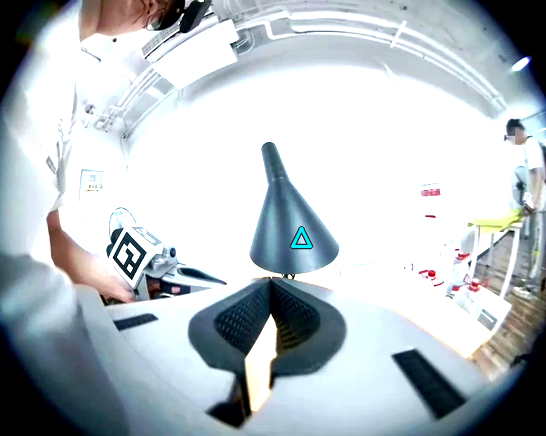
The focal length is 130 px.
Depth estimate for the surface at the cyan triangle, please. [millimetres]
149

